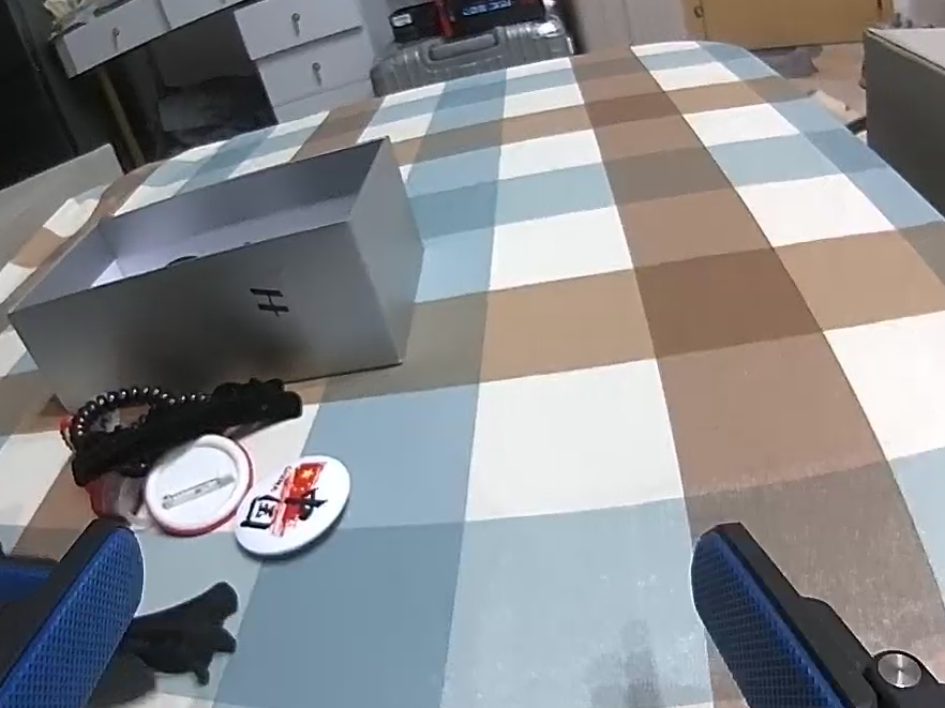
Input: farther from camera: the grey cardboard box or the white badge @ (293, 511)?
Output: the grey cardboard box
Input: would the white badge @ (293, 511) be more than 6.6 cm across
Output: no
